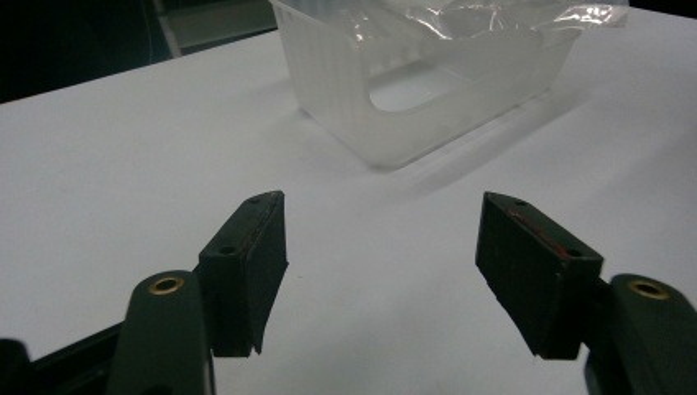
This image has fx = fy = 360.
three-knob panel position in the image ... three-knob panel not visible
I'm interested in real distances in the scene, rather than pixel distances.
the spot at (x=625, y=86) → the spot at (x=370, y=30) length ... 0.253 meters
